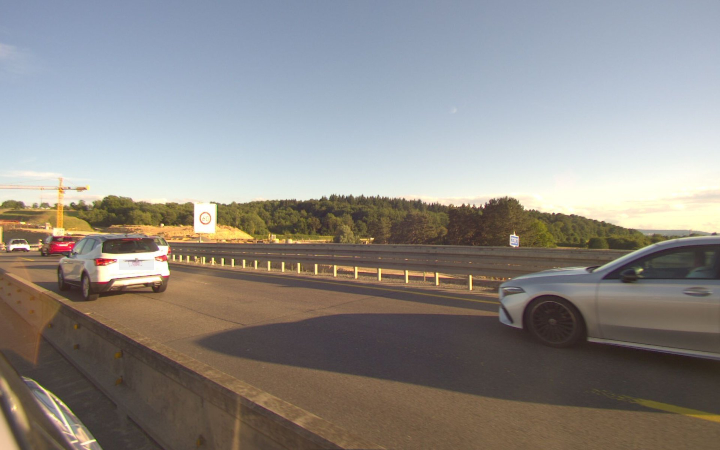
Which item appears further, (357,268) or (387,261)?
(357,268)

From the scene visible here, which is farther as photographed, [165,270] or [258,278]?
[258,278]

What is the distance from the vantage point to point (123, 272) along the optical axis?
24.1ft

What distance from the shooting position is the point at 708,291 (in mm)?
3850

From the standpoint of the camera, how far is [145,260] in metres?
7.50

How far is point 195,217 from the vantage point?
20600 millimetres

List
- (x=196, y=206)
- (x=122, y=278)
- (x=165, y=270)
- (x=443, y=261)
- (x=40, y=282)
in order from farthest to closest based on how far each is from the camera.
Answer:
1. (x=196, y=206)
2. (x=40, y=282)
3. (x=443, y=261)
4. (x=165, y=270)
5. (x=122, y=278)

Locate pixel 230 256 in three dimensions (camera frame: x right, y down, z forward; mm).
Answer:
(-5778, 1489, 17497)

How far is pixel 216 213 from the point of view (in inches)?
840

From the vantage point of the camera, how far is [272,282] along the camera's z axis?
12144mm

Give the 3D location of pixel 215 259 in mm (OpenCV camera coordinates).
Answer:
(-7729, 1928, 20808)

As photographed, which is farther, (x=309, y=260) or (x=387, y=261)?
(x=309, y=260)

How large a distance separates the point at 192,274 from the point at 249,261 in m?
8.44

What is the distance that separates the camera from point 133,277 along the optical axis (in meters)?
7.23

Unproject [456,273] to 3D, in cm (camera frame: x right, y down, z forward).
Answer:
(270, 128, 989)

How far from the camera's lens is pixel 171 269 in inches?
316

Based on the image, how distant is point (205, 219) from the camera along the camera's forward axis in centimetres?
2097

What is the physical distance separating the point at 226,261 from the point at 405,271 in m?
10.2

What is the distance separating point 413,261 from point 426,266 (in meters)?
0.43

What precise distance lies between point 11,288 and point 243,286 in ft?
17.5

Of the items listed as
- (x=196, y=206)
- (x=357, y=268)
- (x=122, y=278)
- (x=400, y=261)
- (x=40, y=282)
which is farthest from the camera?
(x=196, y=206)

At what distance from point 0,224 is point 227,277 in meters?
70.5

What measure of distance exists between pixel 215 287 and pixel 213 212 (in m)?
11.0
